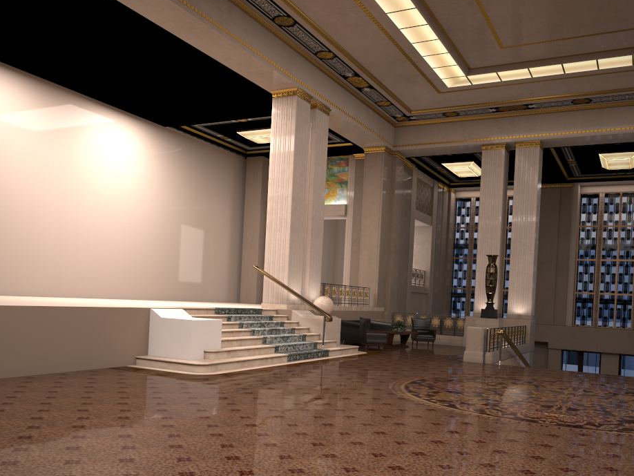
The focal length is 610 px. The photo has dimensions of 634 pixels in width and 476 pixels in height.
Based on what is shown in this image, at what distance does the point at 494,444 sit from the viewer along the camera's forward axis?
5.44 metres

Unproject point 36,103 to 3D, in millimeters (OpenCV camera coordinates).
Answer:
(-6855, -3252, 15352)

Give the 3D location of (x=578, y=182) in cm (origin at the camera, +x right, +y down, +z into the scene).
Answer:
(1029, -215, 2428)

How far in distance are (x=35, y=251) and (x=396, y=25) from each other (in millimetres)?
10098

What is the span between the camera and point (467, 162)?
22.3 m

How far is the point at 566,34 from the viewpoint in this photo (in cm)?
1411

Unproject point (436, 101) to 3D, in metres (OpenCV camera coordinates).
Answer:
(3.57, -4.02, 18.66)

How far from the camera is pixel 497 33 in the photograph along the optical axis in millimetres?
14258

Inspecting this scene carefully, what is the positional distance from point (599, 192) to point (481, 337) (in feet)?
45.4

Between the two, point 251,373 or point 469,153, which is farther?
point 469,153

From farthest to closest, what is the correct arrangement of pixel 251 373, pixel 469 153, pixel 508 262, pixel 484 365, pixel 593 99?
pixel 508 262 → pixel 469 153 → pixel 593 99 → pixel 484 365 → pixel 251 373

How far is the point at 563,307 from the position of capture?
24.0 meters

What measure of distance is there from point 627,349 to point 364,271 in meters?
10.7

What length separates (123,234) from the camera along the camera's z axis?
58.1ft

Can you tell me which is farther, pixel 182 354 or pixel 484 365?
pixel 484 365

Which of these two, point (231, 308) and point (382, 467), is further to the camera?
point (231, 308)

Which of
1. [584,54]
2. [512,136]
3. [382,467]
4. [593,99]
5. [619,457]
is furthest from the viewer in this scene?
[512,136]

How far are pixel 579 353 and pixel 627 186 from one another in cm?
678

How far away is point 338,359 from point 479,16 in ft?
25.9

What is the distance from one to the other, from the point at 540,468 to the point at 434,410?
97.3 inches

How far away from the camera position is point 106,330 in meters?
9.52

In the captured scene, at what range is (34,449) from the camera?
452 cm

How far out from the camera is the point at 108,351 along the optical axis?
9539 mm
